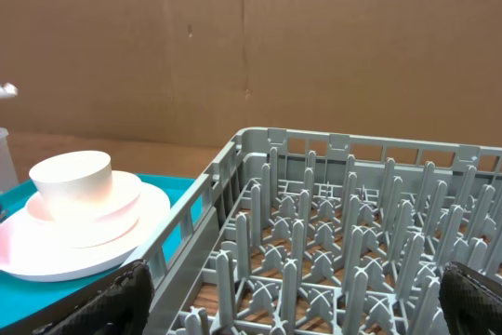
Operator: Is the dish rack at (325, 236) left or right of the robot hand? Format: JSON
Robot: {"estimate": "right"}
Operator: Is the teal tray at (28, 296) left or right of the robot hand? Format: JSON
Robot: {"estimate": "left"}
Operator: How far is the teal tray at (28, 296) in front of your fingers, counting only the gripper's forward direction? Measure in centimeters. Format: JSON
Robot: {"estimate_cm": 13.9}
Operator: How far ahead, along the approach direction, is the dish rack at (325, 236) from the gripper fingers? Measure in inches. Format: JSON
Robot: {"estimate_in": 8.8}
